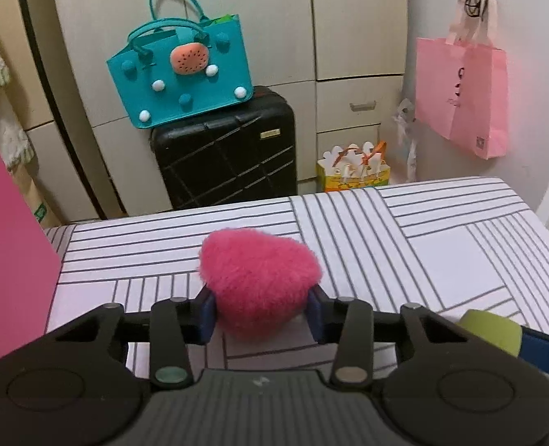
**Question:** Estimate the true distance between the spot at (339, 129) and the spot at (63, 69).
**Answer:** about 0.988 meters

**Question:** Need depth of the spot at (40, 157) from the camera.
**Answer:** about 0.861 meters

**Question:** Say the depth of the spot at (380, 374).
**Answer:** about 0.133 meters

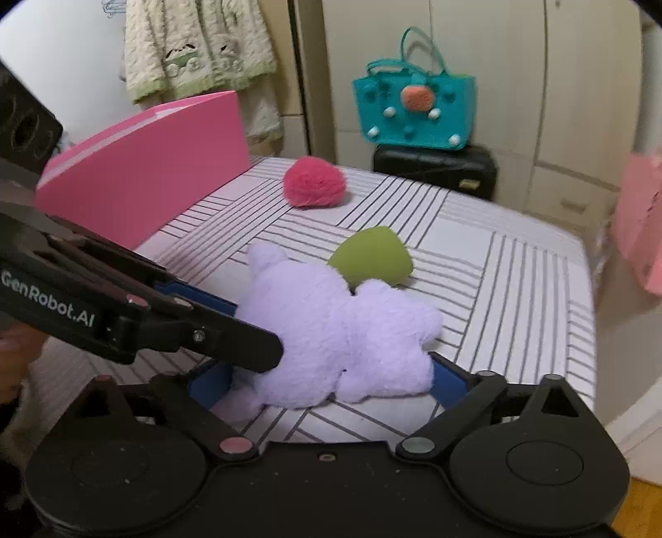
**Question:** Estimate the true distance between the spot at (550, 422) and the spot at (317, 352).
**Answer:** about 0.098 meters

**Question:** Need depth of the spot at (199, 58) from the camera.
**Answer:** about 0.741 meters

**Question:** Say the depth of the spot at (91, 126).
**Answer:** about 0.988 meters

